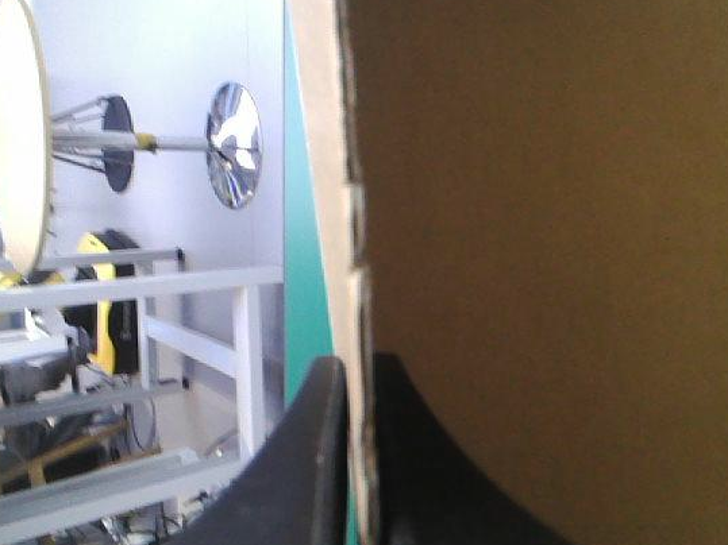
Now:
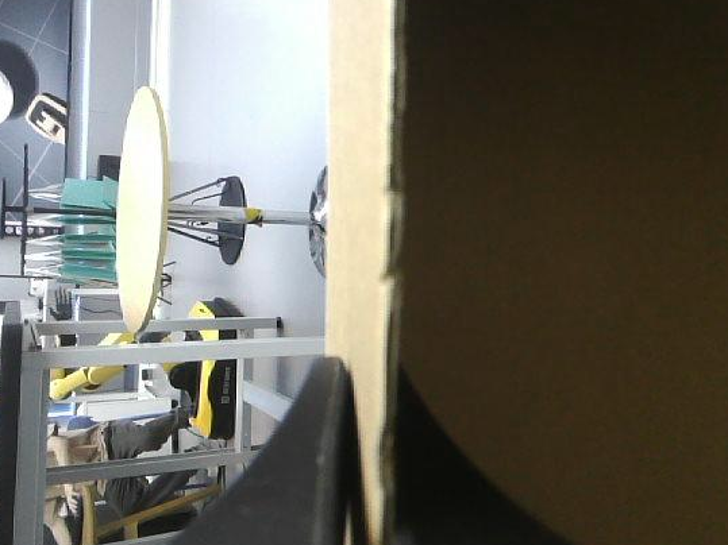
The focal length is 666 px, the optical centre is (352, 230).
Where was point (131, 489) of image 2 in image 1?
[32, 432]
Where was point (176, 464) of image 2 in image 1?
[81, 406]
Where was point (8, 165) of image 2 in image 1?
out of view
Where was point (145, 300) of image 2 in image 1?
[32, 240]
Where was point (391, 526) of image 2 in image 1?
on the gripper
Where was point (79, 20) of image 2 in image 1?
out of view
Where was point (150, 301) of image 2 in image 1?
[39, 242]
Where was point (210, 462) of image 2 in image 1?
[116, 400]
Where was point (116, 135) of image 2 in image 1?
out of view
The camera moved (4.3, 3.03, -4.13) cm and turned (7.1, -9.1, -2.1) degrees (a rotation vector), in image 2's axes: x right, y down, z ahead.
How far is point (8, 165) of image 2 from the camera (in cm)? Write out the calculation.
In image 1: out of view, so can't triangulate
Depth by eye ≈ 530.5 cm
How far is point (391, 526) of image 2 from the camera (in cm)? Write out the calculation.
In image 1: it moves with the camera, so can't triangulate
Depth by eye ≈ 6.9 cm
